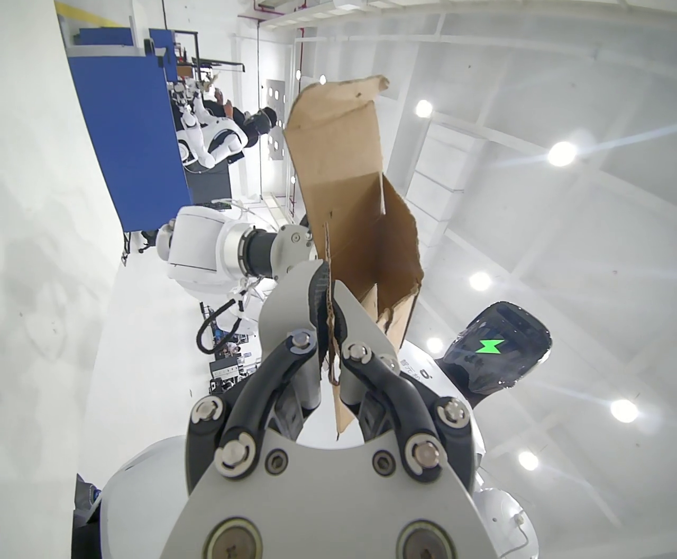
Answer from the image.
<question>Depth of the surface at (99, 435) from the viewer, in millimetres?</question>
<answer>About 1658 mm</answer>
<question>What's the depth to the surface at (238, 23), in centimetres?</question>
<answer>About 501.1 cm</answer>
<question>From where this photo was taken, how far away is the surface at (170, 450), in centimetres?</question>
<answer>About 40.1 cm</answer>
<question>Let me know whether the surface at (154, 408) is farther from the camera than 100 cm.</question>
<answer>Yes</answer>
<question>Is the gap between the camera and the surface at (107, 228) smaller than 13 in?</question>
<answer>No</answer>
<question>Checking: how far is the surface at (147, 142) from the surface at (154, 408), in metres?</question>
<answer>About 2.822 m</answer>
